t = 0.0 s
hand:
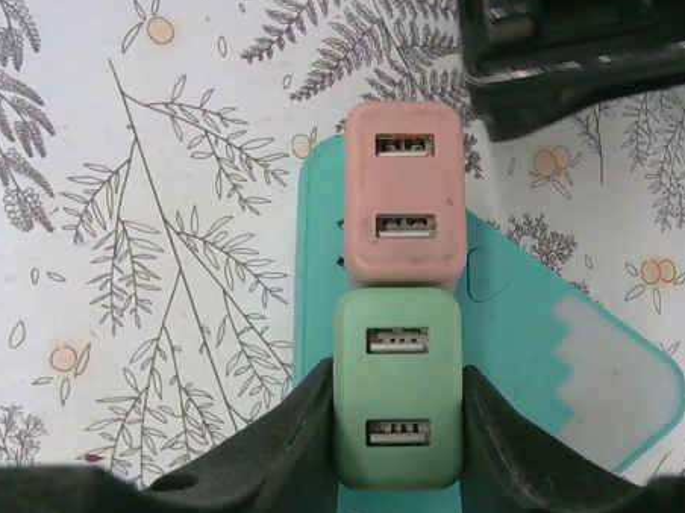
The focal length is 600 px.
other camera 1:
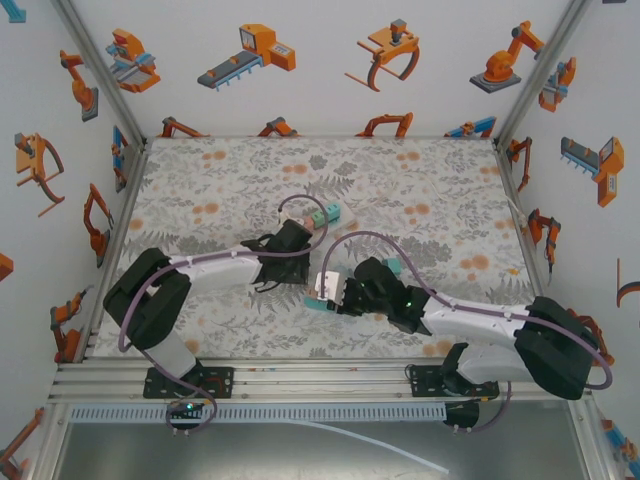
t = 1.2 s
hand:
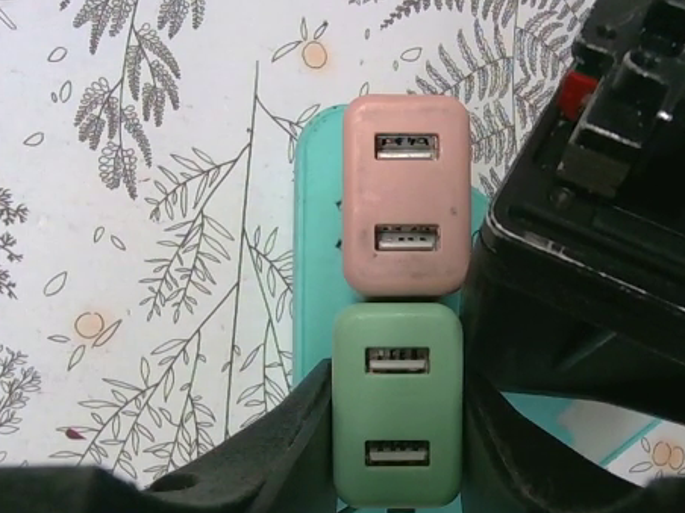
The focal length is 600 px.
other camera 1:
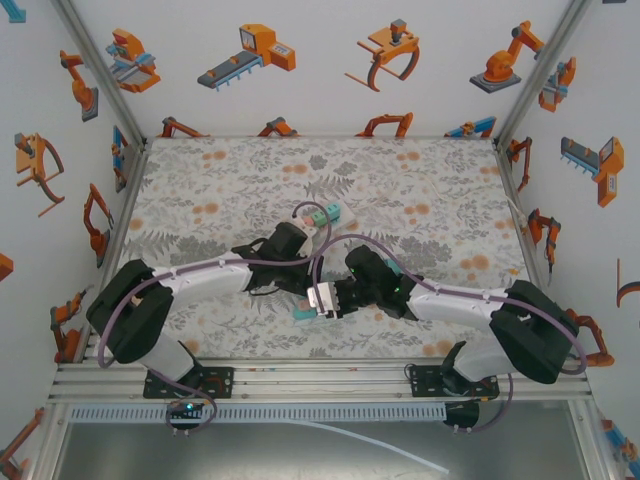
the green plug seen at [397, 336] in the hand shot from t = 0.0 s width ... 2.6 centimeters
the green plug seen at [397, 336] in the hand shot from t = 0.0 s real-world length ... 4.0 centimeters
